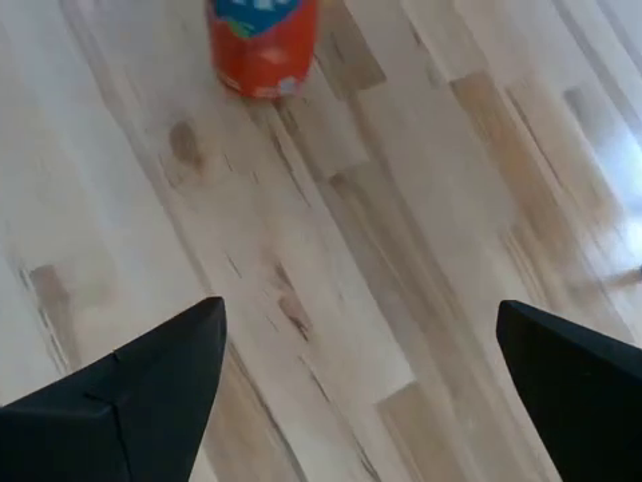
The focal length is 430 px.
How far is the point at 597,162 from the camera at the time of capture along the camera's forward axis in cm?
34.2

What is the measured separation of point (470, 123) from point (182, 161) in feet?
0.694

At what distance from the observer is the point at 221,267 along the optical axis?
27.2cm

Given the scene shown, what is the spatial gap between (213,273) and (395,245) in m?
0.121

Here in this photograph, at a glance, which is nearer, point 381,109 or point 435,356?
point 435,356

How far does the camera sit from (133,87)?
28.5 centimetres

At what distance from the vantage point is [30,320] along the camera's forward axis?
0.806 feet

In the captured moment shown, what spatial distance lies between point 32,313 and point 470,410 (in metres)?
0.272

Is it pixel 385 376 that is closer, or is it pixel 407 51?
pixel 385 376

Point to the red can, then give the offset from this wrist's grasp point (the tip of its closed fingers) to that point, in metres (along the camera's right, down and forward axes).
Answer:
[264, 48], offset (-0.046, -0.129, 0.140)

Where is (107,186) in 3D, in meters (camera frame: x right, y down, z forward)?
(-0.131, -0.033, 0.269)

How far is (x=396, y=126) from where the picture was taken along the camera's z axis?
315mm

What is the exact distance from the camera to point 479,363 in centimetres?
28.9

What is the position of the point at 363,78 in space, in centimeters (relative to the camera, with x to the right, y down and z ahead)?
(3.1, -12.0, 31.8)

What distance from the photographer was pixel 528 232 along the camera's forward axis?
317mm

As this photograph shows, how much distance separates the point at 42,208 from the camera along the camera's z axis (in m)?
0.259

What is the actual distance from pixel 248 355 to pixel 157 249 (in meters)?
0.085

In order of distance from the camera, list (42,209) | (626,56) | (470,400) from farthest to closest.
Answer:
(626,56) → (470,400) → (42,209)
